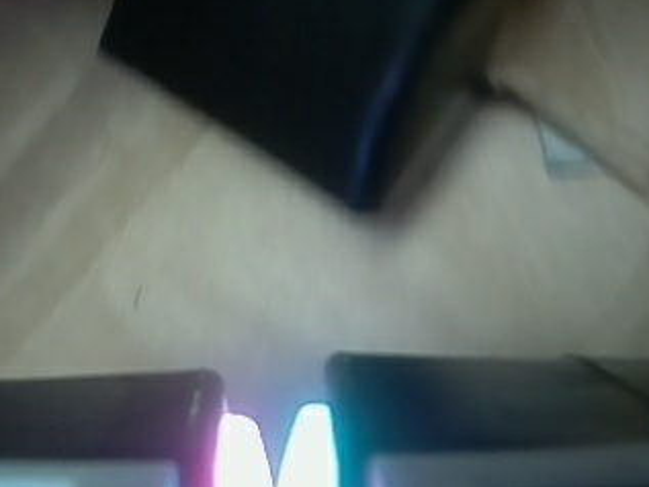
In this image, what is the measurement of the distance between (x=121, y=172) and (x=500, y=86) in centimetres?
6.3

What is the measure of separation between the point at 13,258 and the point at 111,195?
2.0 cm

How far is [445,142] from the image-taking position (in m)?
0.106

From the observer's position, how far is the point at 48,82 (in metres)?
0.107

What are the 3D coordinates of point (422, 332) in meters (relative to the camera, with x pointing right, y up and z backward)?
(0.014, -0.013, -0.102)

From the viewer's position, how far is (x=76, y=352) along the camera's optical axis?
0.108m

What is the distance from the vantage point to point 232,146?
4.38 inches

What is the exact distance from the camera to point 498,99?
0.105 m

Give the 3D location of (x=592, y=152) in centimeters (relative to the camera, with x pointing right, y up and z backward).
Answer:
(3.9, 1.3, -10.1)

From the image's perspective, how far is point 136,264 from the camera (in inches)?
4.32

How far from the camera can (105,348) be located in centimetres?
10.8

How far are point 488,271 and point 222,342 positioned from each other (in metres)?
0.042

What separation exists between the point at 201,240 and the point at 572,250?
56mm

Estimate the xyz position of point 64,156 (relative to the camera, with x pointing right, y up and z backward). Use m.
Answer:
(-0.044, 0.014, -0.110)

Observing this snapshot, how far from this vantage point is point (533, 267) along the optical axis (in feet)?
0.330

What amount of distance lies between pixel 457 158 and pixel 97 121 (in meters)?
0.060

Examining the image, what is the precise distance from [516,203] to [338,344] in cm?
3.4

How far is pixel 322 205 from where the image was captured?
0.353 ft
